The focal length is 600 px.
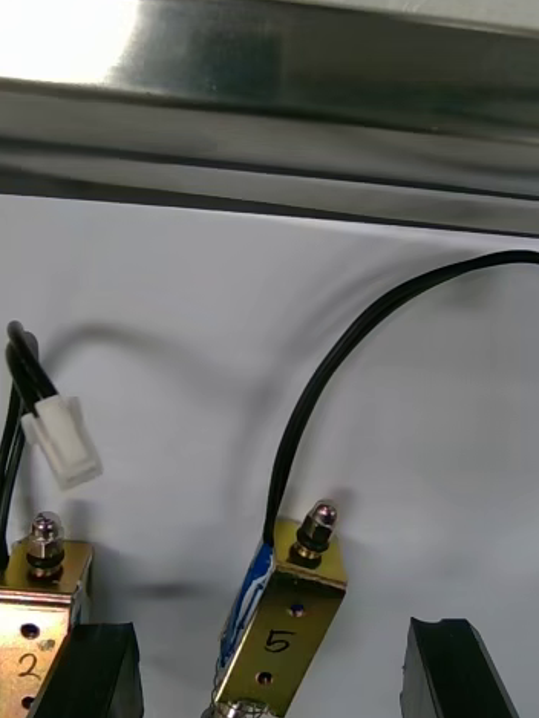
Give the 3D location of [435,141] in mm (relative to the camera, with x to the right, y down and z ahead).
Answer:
(19, -25, 70)

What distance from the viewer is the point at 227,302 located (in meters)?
0.100

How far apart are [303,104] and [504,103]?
0.90 inches

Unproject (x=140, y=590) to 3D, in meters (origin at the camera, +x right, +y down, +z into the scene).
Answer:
(-0.025, 0.044, 0.115)

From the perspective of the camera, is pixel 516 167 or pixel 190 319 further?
pixel 190 319

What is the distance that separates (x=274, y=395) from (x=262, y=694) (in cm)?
5.3

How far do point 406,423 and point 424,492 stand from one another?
1.5 cm

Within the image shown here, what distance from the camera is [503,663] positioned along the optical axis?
0.413 ft

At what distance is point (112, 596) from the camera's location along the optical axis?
11.5cm

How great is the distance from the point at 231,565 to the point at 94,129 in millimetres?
80

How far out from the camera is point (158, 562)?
4.46 inches

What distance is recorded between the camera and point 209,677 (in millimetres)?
121

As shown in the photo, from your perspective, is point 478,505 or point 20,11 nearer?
point 20,11

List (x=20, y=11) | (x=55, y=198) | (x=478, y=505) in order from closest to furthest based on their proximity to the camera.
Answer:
(x=20, y=11) → (x=55, y=198) → (x=478, y=505)

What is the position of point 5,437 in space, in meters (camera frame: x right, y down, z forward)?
(-0.045, 0.013, 0.103)

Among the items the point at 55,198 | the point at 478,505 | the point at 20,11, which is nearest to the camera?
the point at 20,11

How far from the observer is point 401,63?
0.065 meters

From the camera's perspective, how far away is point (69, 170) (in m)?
0.090

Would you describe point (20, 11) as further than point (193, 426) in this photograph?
No

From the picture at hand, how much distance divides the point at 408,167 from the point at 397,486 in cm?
6.0

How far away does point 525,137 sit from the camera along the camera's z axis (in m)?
0.069

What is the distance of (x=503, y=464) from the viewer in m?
0.113

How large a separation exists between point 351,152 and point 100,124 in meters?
0.031
